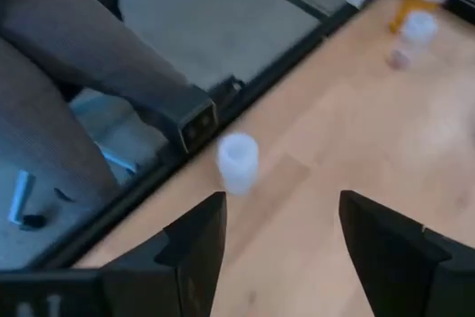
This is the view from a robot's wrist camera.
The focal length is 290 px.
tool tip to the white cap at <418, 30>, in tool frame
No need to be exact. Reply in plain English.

Getting the fingertips onto the white cap at <418, 30> requires moving 172mm right, 74mm up and 267mm forward.

